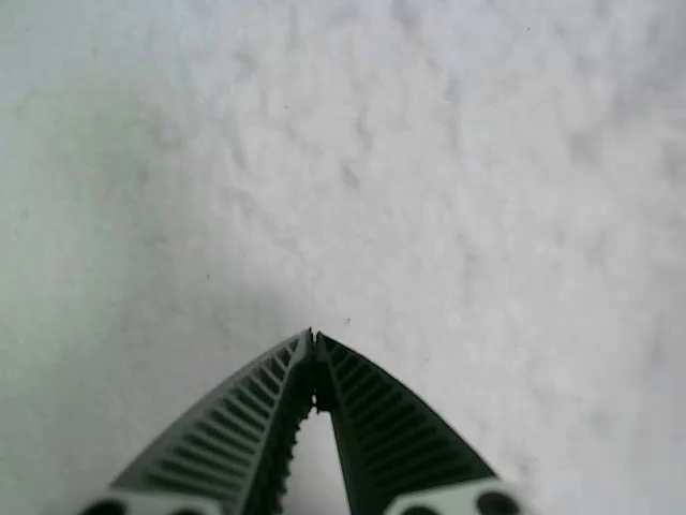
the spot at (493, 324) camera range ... 13.5 centimeters.
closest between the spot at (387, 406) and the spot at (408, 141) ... The spot at (387, 406).
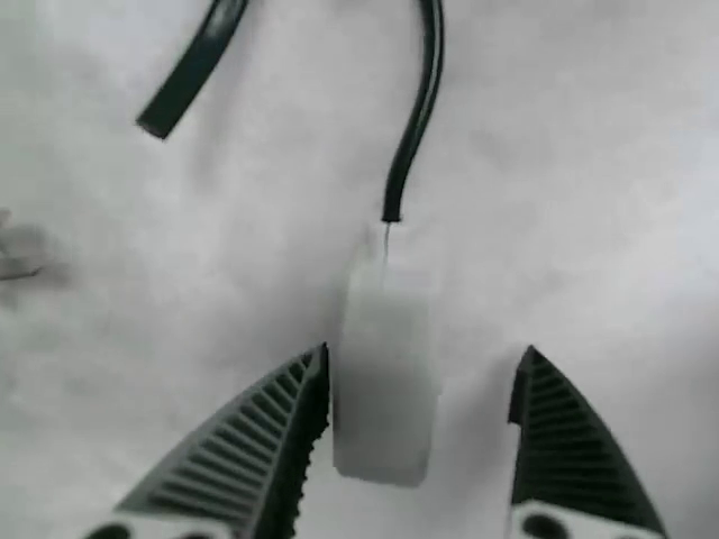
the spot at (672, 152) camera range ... 9.9 centimeters.
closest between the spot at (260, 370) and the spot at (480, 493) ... The spot at (260, 370).
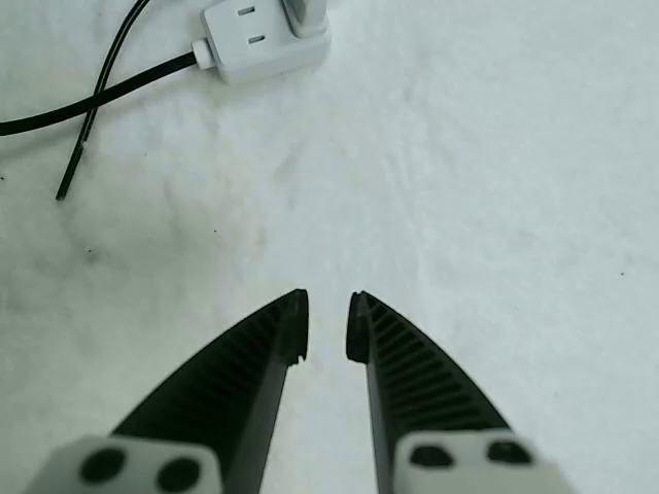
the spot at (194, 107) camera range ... 20.7 centimeters.
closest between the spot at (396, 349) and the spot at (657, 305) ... The spot at (396, 349).
